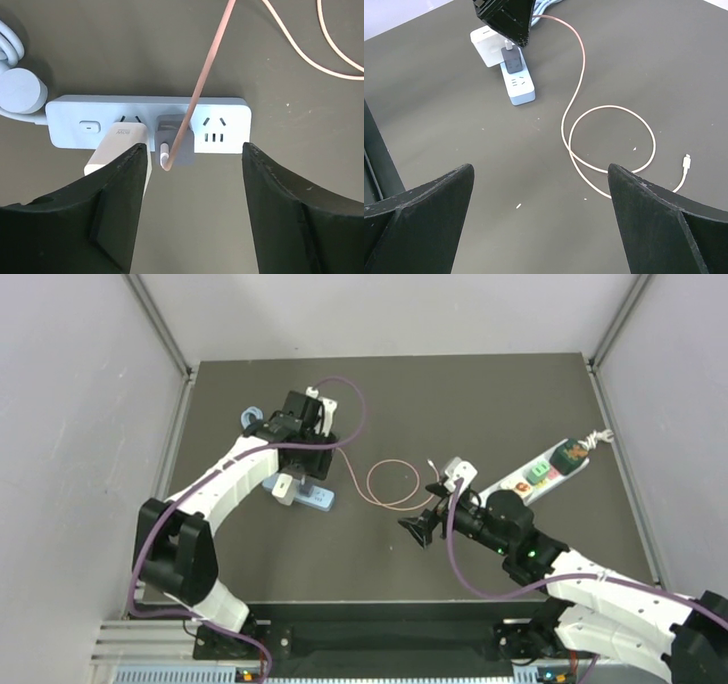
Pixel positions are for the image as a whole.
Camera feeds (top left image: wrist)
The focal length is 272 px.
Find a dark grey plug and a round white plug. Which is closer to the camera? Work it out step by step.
Dark grey plug: at (186, 148), depth ≈ 19.5 cm
Round white plug: at (17, 92), depth ≈ 21.7 cm
Compare the depths: 19.5 < 21.7
Closer to the camera: dark grey plug
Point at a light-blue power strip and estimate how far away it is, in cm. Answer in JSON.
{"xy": [227, 130], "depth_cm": 22.5}
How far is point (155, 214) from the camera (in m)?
0.29
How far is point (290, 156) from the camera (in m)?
0.26
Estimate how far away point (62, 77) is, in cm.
24.4
